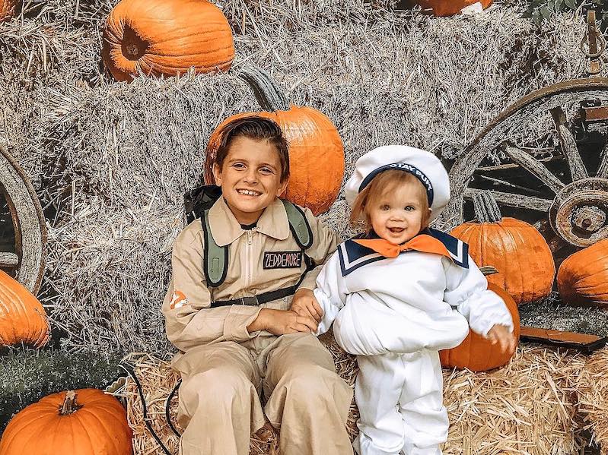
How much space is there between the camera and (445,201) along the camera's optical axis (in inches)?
89.3

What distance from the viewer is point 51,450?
2.29 m

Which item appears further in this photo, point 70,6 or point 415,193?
point 70,6

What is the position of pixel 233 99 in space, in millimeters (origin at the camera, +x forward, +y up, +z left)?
(2828, 601, 333)

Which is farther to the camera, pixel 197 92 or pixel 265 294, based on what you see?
pixel 197 92

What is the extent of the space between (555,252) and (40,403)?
2487 millimetres

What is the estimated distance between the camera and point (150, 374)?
2.34 m

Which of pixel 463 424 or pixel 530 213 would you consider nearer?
pixel 463 424

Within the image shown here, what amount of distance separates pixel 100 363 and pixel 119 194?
82cm

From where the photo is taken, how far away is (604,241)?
293 cm

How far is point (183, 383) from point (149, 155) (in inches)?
48.8

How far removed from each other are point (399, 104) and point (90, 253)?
5.32ft

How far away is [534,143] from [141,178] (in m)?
1.89

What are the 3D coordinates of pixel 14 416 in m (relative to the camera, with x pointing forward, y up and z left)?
(2.60, -0.82, 1.25)

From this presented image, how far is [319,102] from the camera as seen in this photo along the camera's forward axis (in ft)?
9.41

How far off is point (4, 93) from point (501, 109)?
2.31 m

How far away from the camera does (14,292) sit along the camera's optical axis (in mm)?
2778

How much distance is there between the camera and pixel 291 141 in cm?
275

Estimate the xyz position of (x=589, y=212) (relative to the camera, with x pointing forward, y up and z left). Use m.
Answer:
(2.97, 0.08, -1.41)

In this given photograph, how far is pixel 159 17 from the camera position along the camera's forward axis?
2725 mm

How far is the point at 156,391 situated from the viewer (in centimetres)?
224
